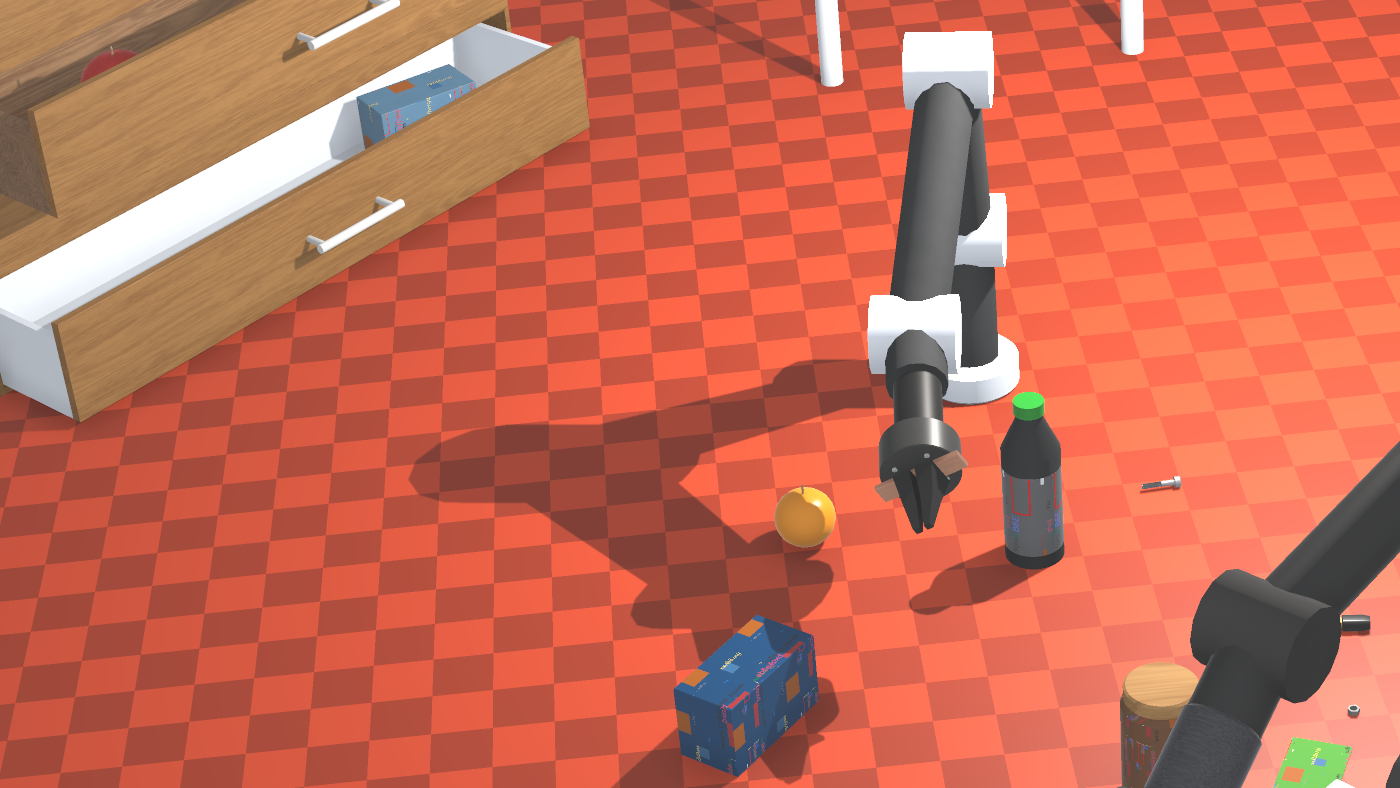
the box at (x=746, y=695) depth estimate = 2.80 m
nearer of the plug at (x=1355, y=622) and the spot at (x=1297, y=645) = The spot at (x=1297, y=645)
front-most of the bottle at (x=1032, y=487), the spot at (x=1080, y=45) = The bottle at (x=1032, y=487)
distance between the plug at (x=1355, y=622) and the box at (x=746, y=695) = 0.58 m
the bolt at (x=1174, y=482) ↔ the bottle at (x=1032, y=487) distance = 0.21 m
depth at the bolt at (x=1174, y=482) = 3.14 m
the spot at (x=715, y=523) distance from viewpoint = 3.17 m
